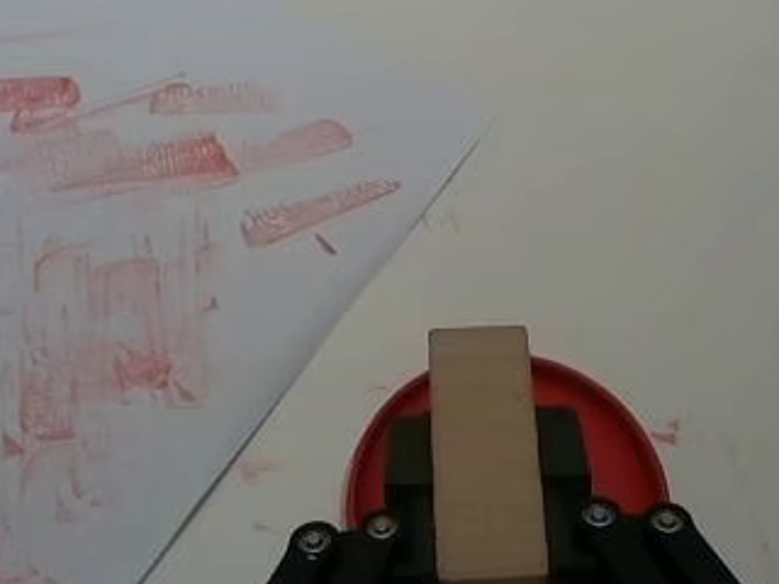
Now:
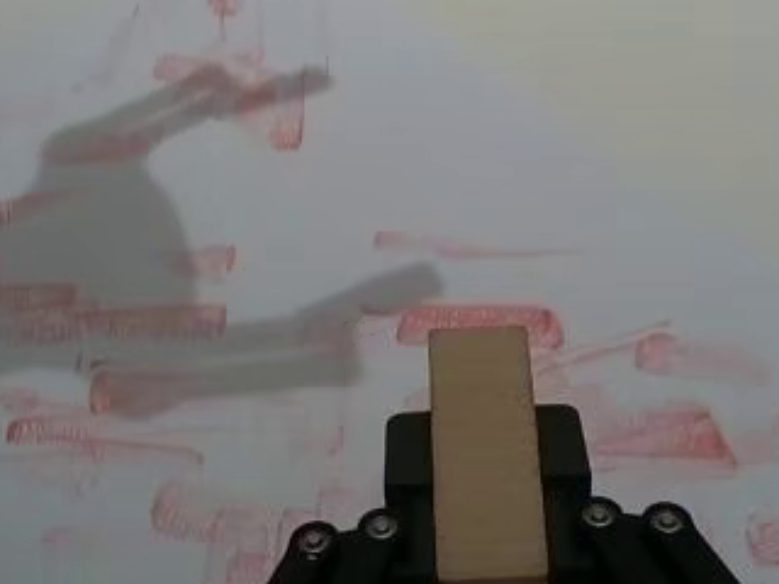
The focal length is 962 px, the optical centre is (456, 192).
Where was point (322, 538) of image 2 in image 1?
on the gripper
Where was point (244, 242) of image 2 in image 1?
out of view
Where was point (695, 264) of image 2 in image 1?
[212, 23]
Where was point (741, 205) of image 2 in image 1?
out of view
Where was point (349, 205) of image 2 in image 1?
out of view
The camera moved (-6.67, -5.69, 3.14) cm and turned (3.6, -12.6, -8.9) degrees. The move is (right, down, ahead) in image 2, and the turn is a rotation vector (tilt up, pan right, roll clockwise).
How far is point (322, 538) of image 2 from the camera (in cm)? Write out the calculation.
Match in image 1: it moves with the camera, so can't triangulate
Depth ≈ 14.3 cm
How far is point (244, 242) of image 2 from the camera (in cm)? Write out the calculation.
Match in image 1: out of view, so can't triangulate
Depth ≈ 25.8 cm
